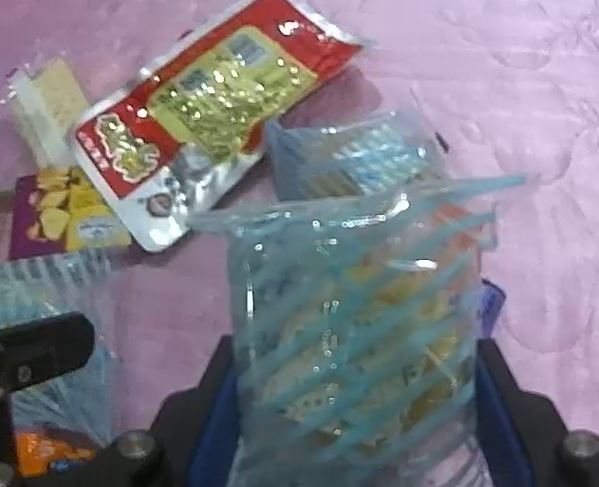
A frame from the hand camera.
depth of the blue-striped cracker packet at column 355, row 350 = 11.3 centimeters
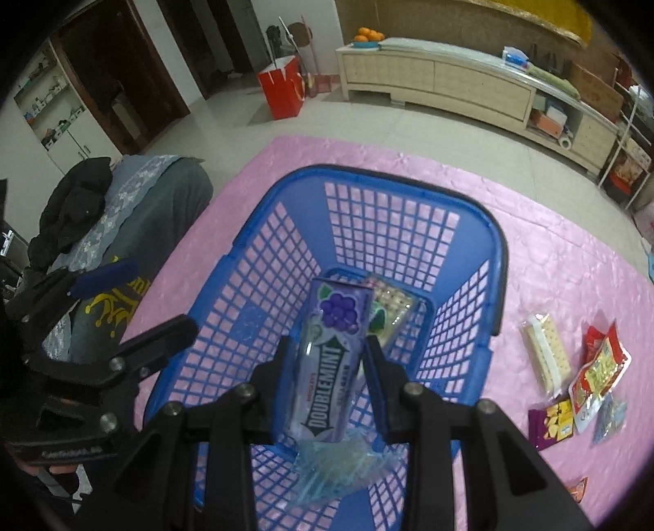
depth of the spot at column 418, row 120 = 109.7 centimeters
